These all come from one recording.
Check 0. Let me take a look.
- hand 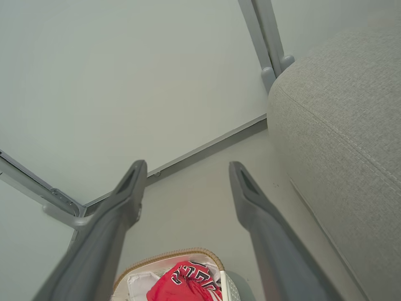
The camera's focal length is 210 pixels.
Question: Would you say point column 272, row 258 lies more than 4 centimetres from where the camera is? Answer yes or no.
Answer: yes

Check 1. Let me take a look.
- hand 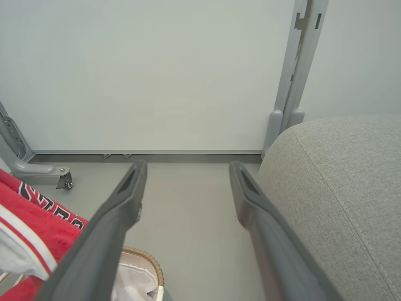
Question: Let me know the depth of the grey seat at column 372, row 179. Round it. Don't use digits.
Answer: twenty-seven centimetres

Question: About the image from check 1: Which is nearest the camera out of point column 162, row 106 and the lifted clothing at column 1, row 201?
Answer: the lifted clothing at column 1, row 201

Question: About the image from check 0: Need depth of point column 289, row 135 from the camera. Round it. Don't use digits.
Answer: thirty-six centimetres

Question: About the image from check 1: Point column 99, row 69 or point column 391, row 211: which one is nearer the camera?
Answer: point column 391, row 211

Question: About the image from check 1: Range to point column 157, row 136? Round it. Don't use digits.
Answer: seventy-three centimetres

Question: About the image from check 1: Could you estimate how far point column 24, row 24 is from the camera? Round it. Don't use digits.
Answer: fifty-one centimetres

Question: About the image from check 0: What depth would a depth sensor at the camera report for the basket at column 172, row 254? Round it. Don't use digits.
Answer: forty-five centimetres

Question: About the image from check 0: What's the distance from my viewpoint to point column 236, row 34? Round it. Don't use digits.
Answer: fifty-nine centimetres

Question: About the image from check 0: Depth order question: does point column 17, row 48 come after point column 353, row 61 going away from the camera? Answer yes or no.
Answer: yes

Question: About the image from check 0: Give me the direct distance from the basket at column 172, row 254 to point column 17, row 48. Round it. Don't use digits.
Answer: sixty-nine centimetres

